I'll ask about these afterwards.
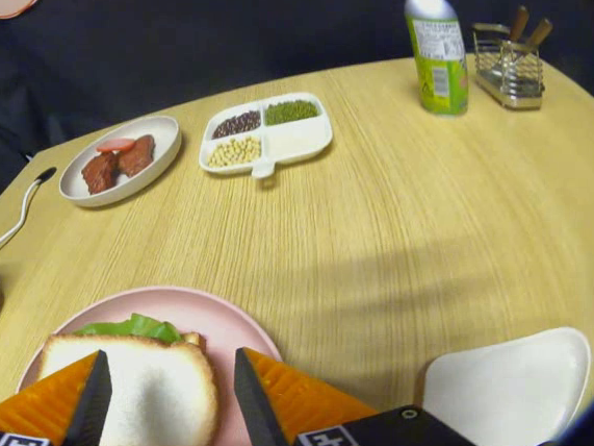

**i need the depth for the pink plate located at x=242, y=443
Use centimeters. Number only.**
15.8

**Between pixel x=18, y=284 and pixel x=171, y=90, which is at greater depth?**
pixel x=171, y=90

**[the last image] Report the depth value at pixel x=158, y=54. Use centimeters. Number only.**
58.9

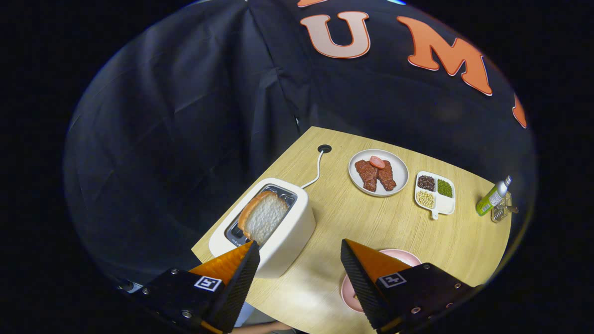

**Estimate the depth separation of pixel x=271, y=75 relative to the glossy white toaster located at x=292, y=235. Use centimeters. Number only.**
53.8

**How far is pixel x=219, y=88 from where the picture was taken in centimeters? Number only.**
67.8

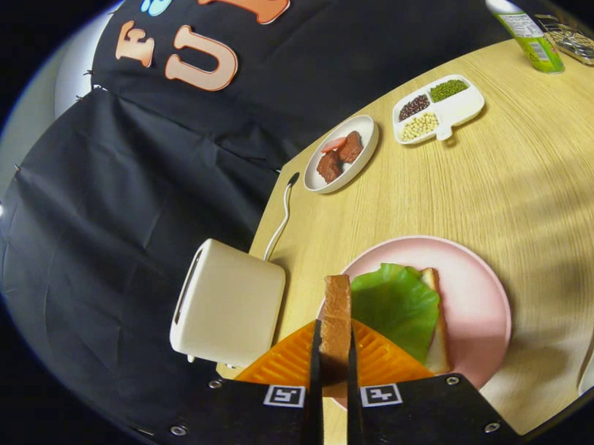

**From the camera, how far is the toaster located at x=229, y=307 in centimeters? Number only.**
32.4

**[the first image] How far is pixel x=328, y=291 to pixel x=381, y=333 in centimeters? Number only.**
5.4

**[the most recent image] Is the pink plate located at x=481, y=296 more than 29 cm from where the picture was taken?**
No

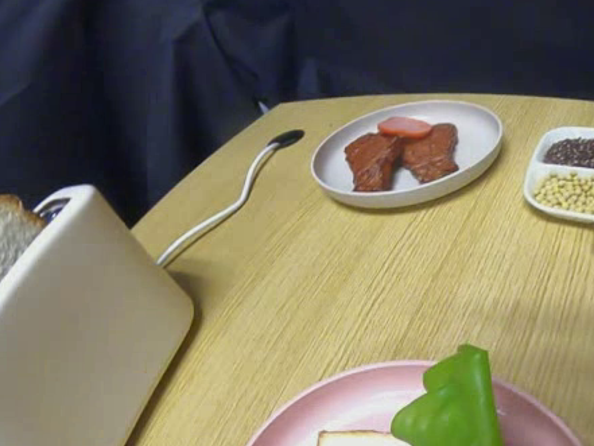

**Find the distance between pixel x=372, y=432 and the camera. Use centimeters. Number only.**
20.9

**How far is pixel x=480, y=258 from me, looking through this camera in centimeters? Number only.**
31.4

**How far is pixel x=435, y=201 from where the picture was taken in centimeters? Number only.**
39.2

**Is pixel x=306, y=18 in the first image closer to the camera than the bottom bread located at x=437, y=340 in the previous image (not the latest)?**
No

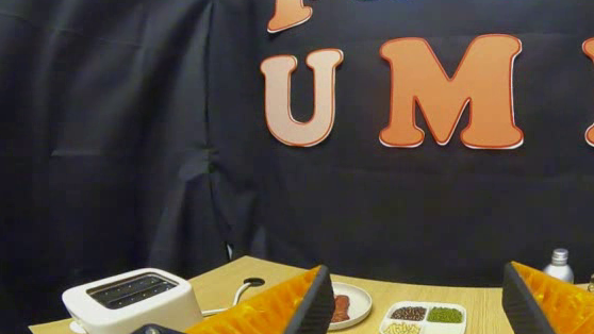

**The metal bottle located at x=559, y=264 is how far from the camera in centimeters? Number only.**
42.8

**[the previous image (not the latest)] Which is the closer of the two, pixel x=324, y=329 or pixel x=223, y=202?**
pixel x=324, y=329

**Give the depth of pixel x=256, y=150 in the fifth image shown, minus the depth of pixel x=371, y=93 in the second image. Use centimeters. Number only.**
60.1

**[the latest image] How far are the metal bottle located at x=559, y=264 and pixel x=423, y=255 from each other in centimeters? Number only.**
44.7

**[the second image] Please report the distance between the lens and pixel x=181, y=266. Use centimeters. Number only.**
56.3

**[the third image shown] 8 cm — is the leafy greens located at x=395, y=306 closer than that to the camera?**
No

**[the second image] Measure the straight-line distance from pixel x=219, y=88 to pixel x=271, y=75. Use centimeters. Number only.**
30.5

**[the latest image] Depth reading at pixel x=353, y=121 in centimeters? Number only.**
95.7

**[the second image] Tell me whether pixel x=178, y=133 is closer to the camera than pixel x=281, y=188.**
No

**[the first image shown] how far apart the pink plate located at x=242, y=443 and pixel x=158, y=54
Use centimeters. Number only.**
74.0

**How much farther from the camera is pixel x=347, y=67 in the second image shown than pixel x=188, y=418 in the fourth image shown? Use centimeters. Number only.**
26.3

